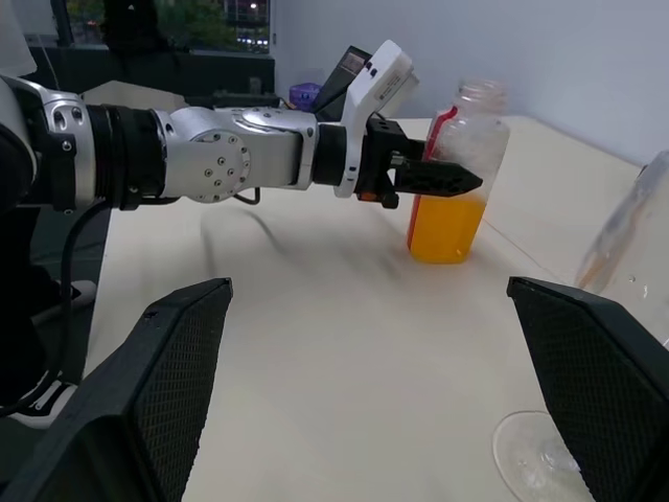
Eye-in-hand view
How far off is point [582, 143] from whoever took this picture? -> 739 mm.
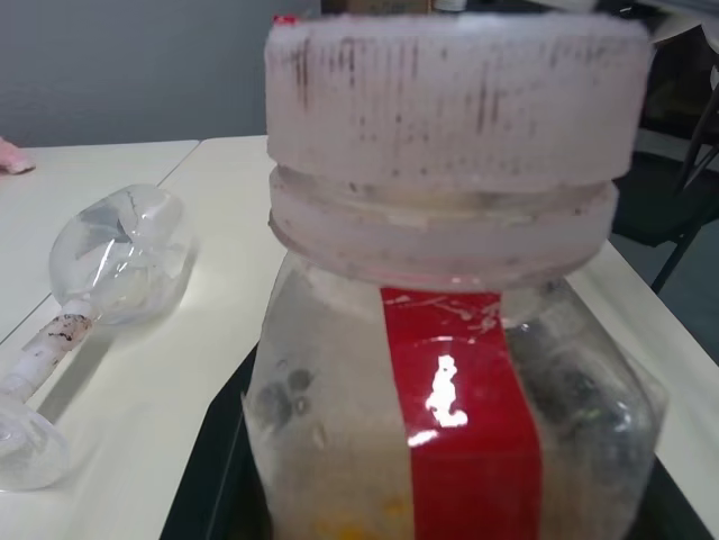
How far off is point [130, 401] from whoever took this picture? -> 231 mm.
